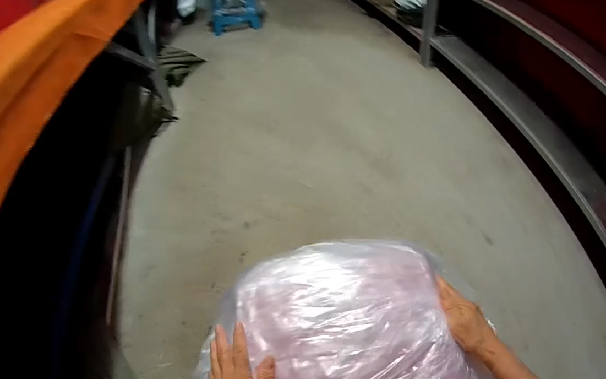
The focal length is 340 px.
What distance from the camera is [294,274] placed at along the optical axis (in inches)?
17.25

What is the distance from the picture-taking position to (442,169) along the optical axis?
1.286m

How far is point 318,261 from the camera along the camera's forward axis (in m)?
0.443

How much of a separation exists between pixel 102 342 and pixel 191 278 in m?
0.367

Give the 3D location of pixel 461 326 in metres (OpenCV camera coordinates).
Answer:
(0.204, 0.171, 0.373)

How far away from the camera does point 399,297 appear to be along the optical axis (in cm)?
40.1

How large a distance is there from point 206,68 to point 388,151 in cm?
132.1

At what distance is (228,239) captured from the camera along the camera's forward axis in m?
1.132

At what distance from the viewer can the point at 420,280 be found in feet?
1.423

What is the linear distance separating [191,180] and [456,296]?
1.135 metres

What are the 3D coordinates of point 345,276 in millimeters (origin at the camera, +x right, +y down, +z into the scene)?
(54, 111, 419)

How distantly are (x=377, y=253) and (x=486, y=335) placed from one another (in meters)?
0.192

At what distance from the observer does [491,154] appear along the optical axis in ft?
4.329

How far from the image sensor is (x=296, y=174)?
4.209 feet

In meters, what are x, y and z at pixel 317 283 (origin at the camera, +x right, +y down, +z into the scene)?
(0.019, 0.119, 0.417)

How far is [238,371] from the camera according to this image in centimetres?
35.8
